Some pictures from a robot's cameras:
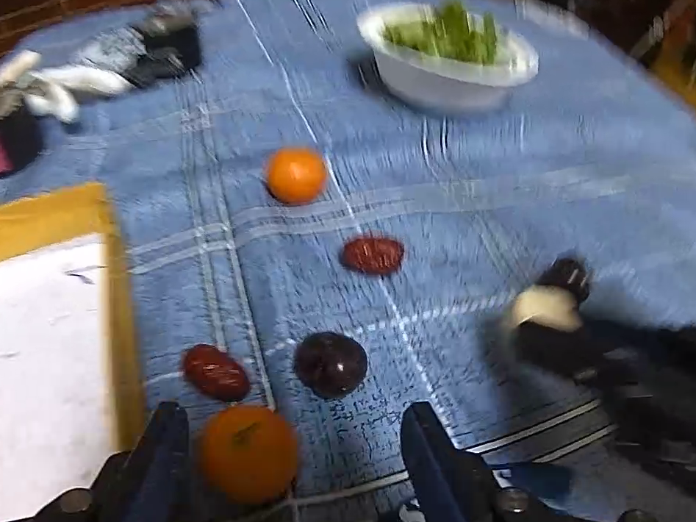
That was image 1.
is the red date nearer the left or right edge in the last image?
left
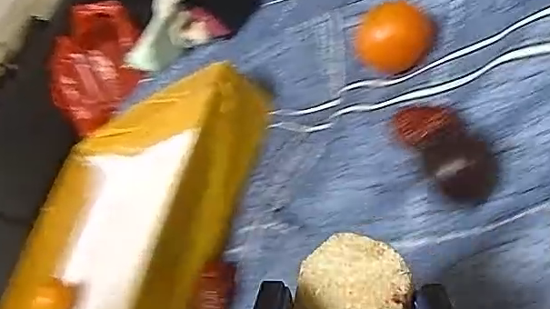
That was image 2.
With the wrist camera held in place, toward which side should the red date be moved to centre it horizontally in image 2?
left
